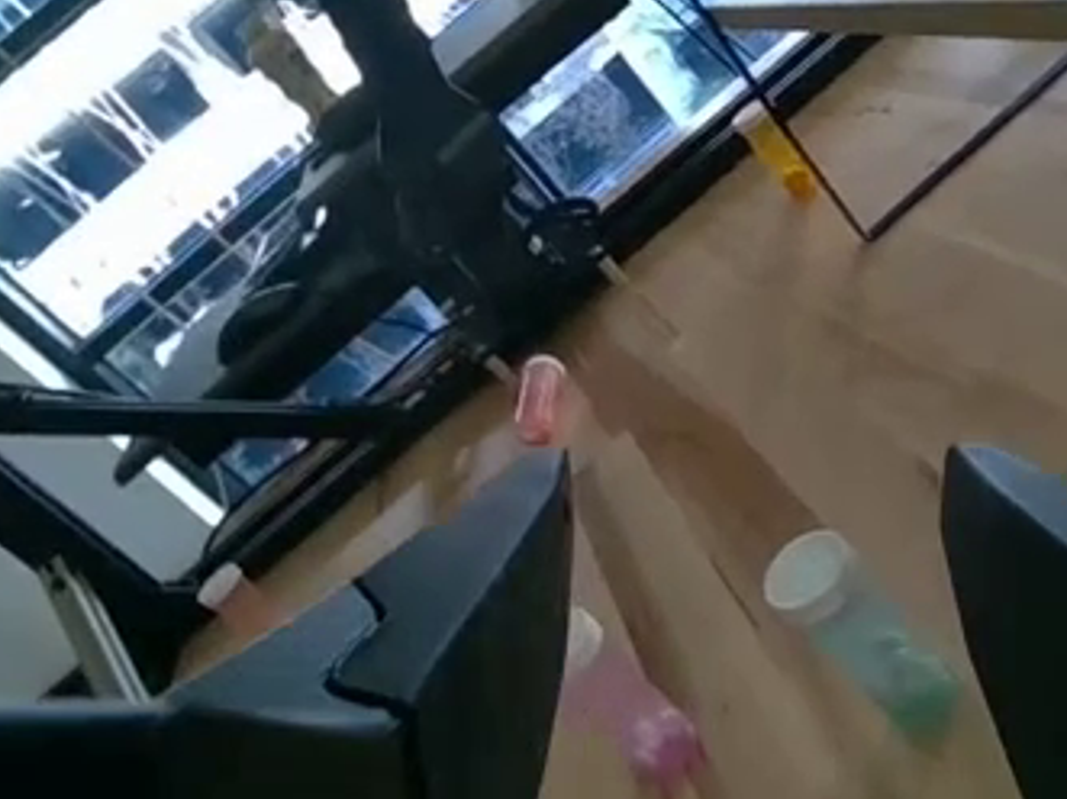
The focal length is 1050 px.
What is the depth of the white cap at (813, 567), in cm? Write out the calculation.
Physical size ≈ 2.6 cm
Endpoints: (789, 617), (831, 533)
Apparent size = √((831 − 789)² + (617 − 533)²) = 94 px
Depth = focal length × physical size ÷ apparent size = 1050 × 2.6 ÷ 94 = 29.0 cm
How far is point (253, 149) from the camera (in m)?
3.522
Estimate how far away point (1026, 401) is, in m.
0.377
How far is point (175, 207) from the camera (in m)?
3.505
